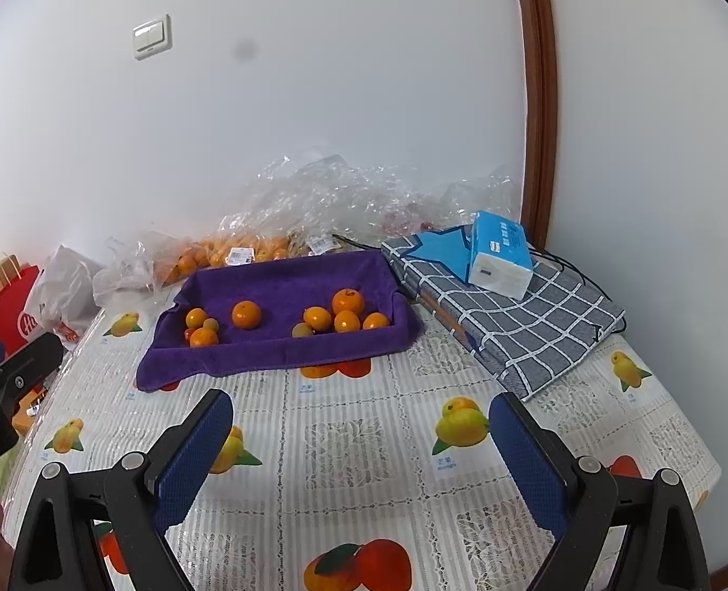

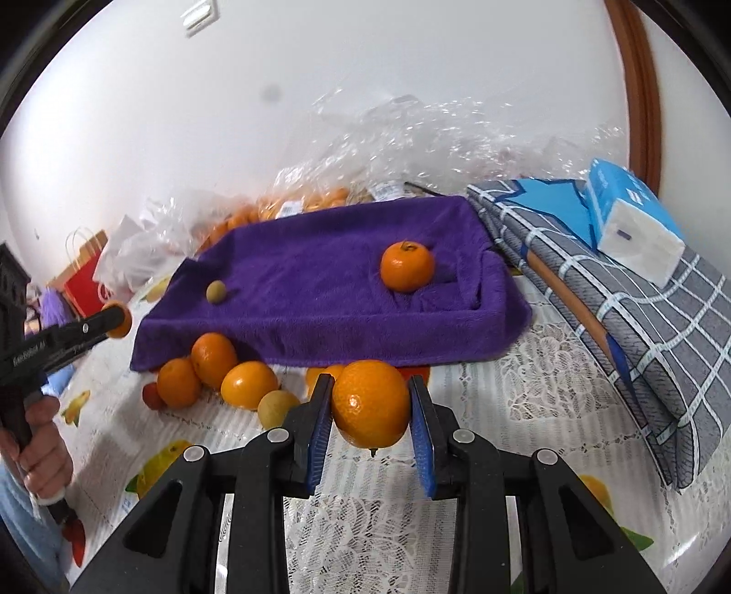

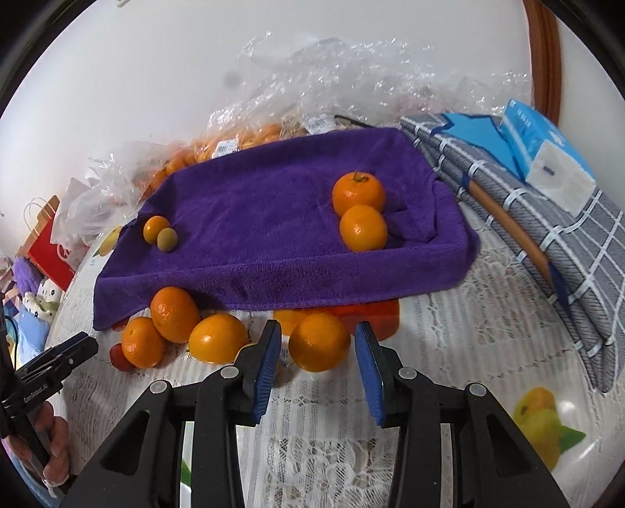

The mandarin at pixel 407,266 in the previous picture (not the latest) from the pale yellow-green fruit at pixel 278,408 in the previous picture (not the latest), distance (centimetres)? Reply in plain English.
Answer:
I'd say 13.4 centimeters.
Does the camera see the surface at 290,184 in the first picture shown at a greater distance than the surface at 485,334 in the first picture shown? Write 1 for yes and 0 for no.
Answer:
1
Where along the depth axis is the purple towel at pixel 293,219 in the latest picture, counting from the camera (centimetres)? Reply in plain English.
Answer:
It's 21.5 centimeters away.
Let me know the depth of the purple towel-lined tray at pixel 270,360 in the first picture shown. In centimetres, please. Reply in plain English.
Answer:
The purple towel-lined tray at pixel 270,360 in the first picture shown sits about 37.2 centimeters away.
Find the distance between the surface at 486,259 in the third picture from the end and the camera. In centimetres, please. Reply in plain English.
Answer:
42.6 centimeters from the camera.
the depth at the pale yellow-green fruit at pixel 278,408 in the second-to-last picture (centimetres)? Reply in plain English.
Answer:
Around 14.6 centimeters.
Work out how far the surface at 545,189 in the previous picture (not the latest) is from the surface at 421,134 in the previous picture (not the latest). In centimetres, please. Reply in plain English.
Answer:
Roughly 21.0 centimeters in a straight line.
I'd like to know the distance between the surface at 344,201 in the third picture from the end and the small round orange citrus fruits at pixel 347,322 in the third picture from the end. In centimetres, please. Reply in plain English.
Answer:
Best guess: 30.9 centimeters.
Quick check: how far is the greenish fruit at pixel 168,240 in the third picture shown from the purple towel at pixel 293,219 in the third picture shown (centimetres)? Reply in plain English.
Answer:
It comes to 13.6 centimeters.
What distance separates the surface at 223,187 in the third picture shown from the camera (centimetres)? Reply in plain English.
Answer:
29.1 centimeters.
